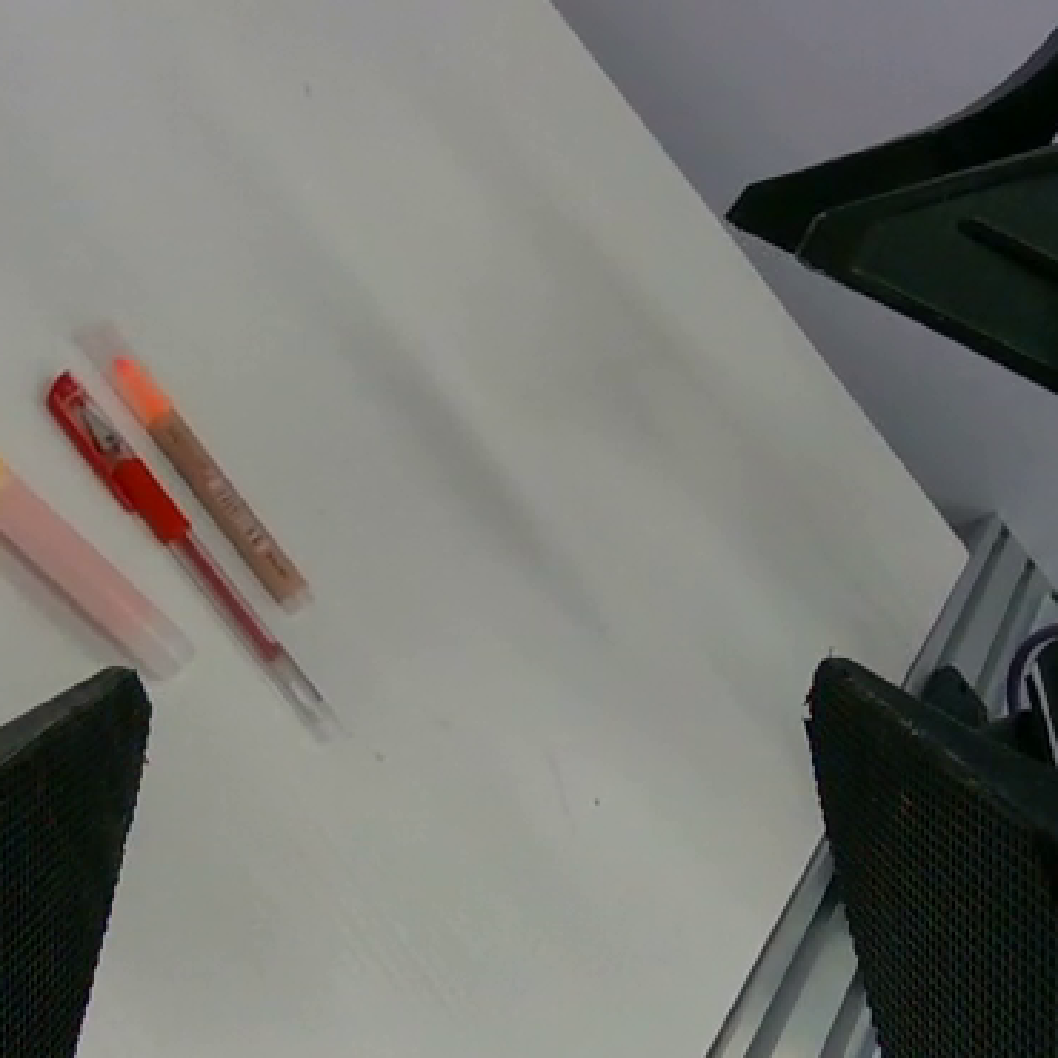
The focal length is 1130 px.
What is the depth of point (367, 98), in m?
0.560
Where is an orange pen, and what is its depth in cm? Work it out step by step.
Position in the image: (101, 341)
Endpoints: (92, 328), (301, 603)
Span in pixels = √((301 - 92)² + (603 - 328)²) = 345 px
True span ≈ 12.1 cm
Depth = focal length × true span / span in pixels = 1130 × 12.1 / 345 = 39.6 cm
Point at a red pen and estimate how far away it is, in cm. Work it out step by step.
Position in the image: (95, 436)
Endpoints: (53, 385), (329, 724)
Span in pixels = √((329 - 53)² + (724 - 385)²) = 437 px
True span ≈ 14.3 cm
Depth = focal length × true span / span in pixels = 1130 × 14.3 / 437 = 37.0 cm
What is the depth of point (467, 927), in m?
0.370
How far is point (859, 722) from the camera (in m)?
0.130
